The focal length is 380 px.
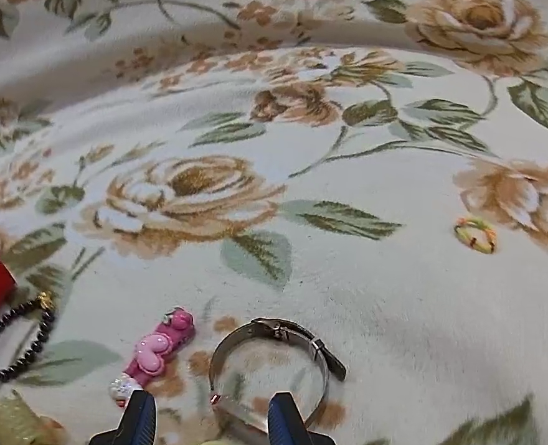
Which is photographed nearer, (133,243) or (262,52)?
(133,243)

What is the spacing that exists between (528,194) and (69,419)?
1.105ft

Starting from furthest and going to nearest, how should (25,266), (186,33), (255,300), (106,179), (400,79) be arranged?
(186,33)
(400,79)
(106,179)
(25,266)
(255,300)

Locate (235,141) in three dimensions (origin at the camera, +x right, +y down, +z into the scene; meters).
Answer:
(-0.032, -0.071, 0.329)

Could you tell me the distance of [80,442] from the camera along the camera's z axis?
146 mm

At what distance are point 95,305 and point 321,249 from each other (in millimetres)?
140

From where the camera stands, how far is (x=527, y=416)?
0.426 feet

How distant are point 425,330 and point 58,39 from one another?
1.728ft

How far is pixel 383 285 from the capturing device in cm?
19.7

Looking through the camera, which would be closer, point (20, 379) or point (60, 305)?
point (20, 379)

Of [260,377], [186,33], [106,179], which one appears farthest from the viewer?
[186,33]

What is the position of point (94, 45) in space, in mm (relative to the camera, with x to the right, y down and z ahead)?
(-215, -243, 423)

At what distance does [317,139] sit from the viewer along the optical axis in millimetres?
318

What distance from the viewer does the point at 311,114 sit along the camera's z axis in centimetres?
35.0

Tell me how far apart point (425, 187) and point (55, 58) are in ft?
1.535

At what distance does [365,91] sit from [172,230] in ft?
0.805

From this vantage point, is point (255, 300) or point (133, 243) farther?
point (133, 243)

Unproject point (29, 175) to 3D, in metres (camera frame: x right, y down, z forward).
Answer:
(-0.265, -0.064, 0.363)

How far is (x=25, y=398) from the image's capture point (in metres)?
0.166

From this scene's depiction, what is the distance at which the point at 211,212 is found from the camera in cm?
25.8

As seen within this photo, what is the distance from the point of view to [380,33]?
0.407 m

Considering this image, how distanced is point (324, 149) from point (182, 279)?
15.9 centimetres

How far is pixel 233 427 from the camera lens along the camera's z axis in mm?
148
